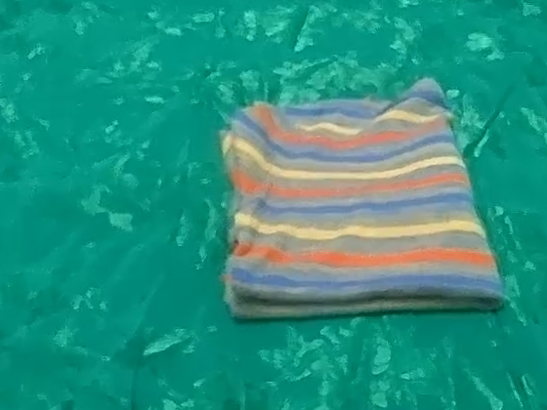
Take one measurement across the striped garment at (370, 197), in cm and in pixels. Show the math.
Actual span ≈ 17.4 cm
Edge pixels: (233, 204), (471, 193)
Span in pixels = √((471 − 233)² + (204 − 193)²) = 238 px
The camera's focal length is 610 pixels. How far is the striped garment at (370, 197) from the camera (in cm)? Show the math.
Depth = focal length × actual span / span in pixels = 610 × 17.4 / 238 = 44.6 cm
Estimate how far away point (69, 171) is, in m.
0.526
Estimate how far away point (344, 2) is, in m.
0.739
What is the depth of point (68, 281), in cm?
42.9
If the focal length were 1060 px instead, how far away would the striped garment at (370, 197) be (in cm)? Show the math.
Depth = focal length × actual span / span in pixels = 1060 × 17.4 / 238 = 77.5 cm
